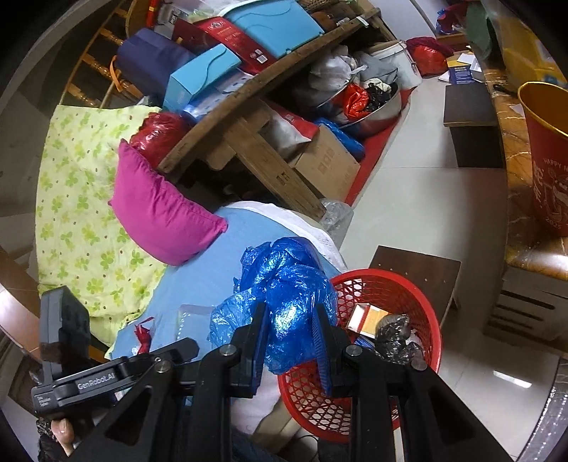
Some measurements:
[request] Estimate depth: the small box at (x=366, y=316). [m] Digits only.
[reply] 0.315
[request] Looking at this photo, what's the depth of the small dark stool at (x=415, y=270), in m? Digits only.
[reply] 0.366
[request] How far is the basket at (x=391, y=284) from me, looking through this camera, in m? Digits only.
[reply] 0.271
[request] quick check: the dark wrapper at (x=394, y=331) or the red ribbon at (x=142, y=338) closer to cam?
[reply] dark wrapper
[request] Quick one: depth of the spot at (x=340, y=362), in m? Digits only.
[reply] 0.073
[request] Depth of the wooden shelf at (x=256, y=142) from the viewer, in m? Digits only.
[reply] 0.631
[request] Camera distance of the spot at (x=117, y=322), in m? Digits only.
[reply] 1.028
